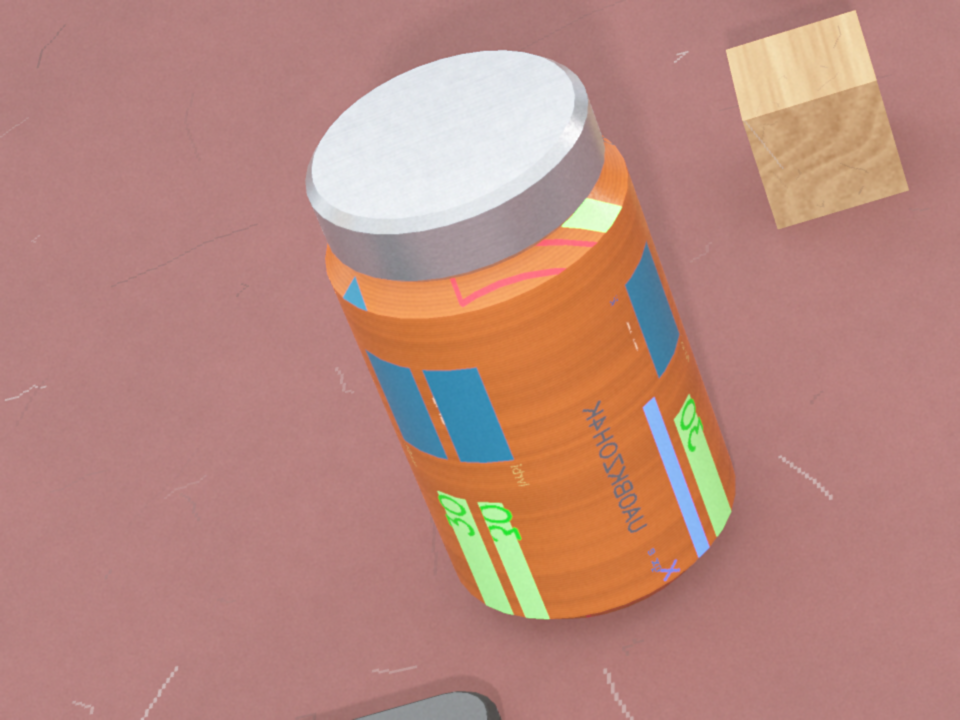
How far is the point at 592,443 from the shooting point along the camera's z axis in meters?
0.622

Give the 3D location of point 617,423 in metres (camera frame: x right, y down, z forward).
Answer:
(0.026, 0.012, 0.623)

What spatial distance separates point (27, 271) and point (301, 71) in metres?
0.092

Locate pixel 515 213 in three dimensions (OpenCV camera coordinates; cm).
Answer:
(0.6, -2.6, 59.5)

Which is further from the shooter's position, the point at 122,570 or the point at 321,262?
the point at 321,262

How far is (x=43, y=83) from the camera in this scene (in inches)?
35.26

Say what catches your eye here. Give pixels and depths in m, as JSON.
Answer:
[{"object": "block", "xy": [816, 120], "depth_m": 0.720}]

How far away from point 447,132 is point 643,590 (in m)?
0.100

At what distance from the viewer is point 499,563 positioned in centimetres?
64.3

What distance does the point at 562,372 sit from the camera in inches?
24.09

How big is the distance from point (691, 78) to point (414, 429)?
19.5 centimetres

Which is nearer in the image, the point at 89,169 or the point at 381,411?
the point at 381,411

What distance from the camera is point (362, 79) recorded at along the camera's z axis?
84.4 cm

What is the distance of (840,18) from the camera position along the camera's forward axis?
2.423 feet

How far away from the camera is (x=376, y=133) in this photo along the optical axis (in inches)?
24.43

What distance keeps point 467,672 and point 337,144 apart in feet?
0.361

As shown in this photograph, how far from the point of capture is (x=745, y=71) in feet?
2.408

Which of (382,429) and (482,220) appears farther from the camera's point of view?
(382,429)
